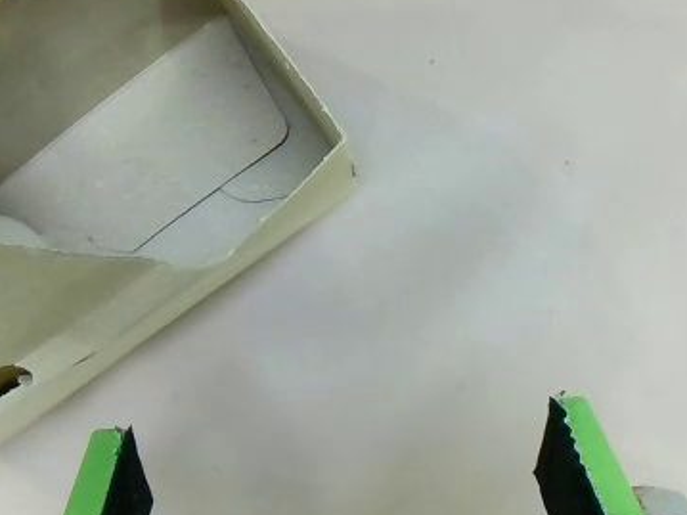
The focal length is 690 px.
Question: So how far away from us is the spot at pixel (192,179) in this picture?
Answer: Roughly 245 mm.

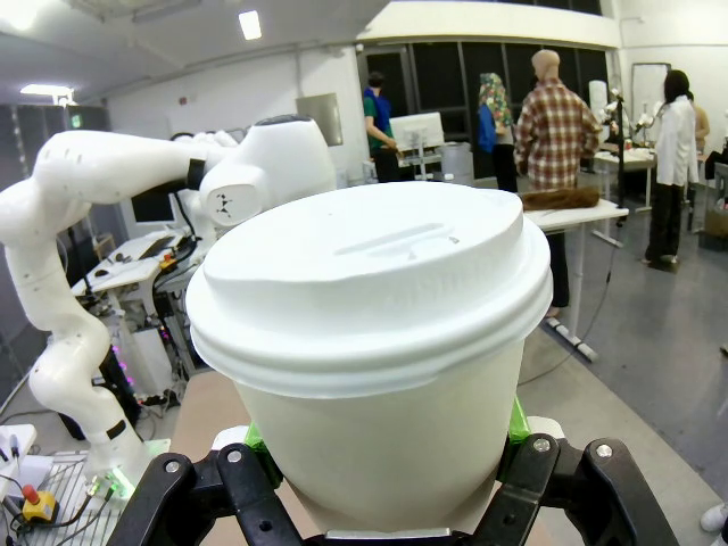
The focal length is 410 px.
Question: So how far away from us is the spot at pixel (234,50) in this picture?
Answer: Roughly 4900 mm.

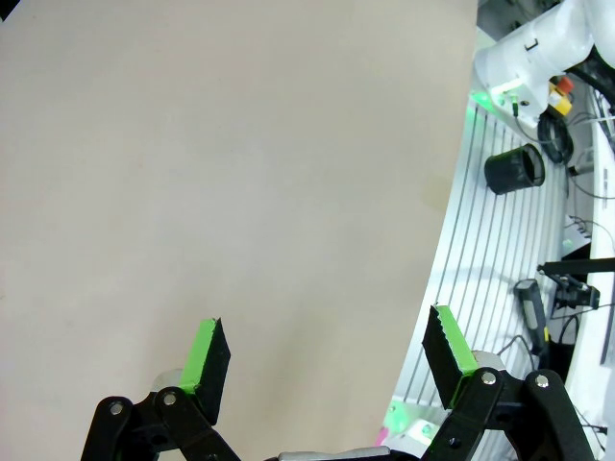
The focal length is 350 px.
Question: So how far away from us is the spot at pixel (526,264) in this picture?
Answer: Roughly 643 mm.

